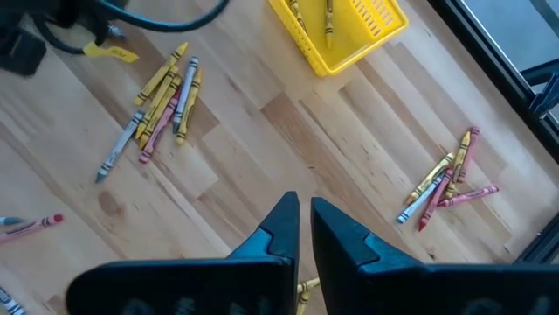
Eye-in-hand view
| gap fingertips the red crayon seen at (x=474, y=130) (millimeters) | 371 |
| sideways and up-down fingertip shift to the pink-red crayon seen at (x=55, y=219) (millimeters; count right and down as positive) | -256, 111 |
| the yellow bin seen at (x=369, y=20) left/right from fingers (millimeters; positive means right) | 95 |
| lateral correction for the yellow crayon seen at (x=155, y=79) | left |
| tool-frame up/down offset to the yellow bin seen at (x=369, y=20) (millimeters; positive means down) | -92 |
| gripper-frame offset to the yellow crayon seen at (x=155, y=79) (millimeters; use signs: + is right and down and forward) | -157, -26, 236 |
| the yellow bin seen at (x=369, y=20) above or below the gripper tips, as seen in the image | above |
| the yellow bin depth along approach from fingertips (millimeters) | 292 |
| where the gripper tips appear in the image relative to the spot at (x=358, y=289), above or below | above |
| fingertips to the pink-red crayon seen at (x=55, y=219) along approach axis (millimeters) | 162 |
